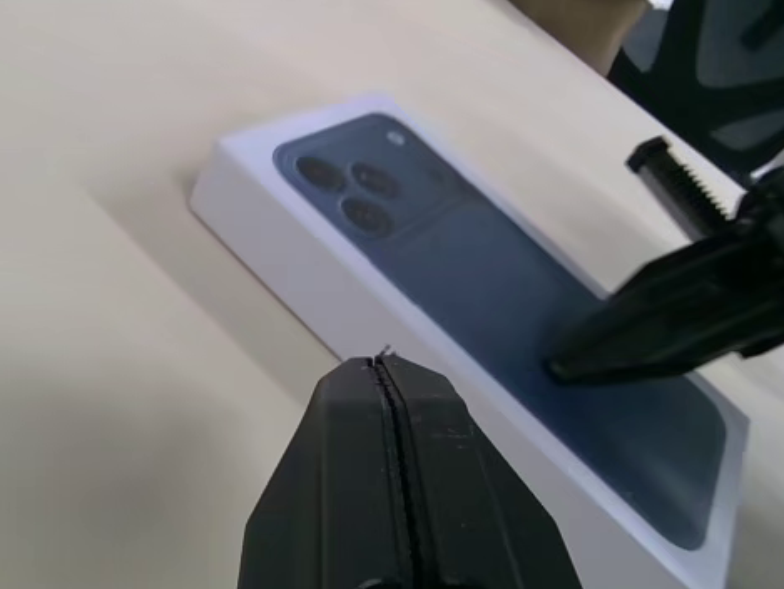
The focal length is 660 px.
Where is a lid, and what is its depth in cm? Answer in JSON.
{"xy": [448, 250], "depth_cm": 19.3}
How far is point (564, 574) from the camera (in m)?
0.061
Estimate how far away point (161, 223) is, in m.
0.175
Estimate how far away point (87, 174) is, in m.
0.173
